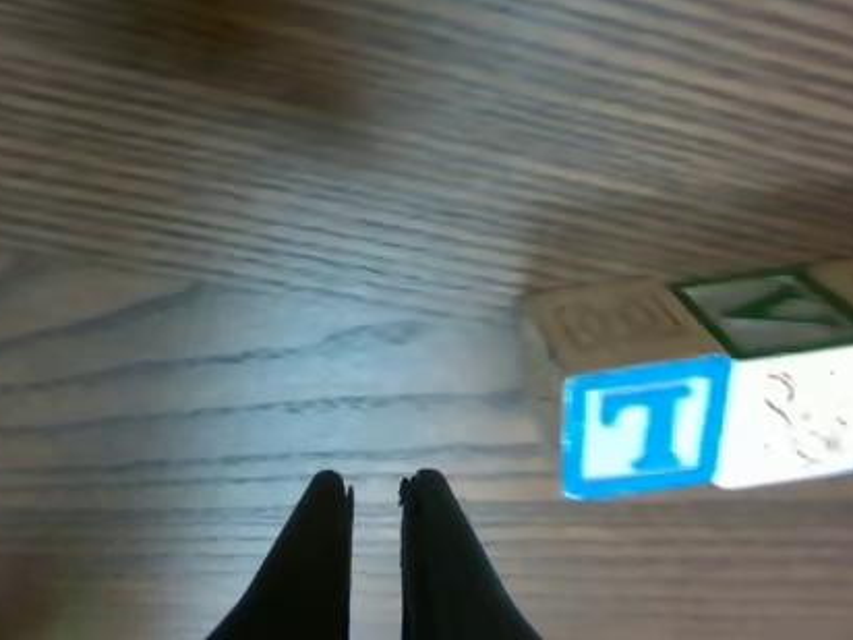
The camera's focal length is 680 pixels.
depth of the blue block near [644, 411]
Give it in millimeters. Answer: 122 mm or so.
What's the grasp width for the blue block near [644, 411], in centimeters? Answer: I'd estimate 3.0 cm.
